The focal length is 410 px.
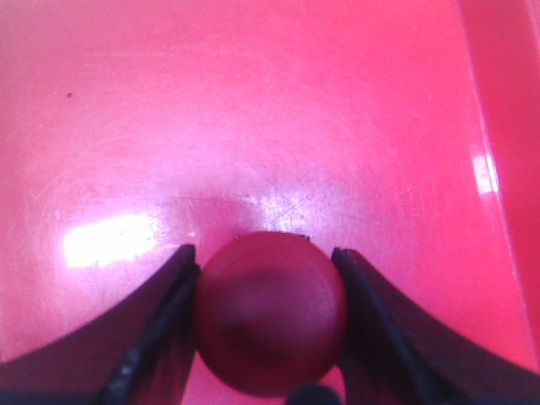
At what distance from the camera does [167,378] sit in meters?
0.09

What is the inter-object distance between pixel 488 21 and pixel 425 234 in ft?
0.30

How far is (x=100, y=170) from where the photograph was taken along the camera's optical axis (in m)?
0.16

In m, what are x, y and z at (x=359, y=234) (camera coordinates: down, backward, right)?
(0.020, -0.166, 0.036)

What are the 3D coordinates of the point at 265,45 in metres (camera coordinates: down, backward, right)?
(-0.055, -0.167, -0.002)

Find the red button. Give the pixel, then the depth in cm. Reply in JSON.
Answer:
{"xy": [272, 313], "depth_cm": 9.3}

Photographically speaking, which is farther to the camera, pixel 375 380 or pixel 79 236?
pixel 79 236

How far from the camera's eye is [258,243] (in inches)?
4.04

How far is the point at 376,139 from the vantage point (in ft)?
0.56

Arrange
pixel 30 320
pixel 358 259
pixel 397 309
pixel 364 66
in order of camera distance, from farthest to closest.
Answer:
pixel 364 66 > pixel 30 320 > pixel 358 259 > pixel 397 309

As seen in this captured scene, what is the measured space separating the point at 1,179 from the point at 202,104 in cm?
7.8

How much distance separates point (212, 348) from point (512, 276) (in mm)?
138

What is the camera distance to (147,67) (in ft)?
0.53

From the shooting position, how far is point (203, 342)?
0.318 feet

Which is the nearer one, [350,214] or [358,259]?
[358,259]

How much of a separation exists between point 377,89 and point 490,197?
0.216ft

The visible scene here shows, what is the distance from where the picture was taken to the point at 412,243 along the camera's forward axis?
16.9cm

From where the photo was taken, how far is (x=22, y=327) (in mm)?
149
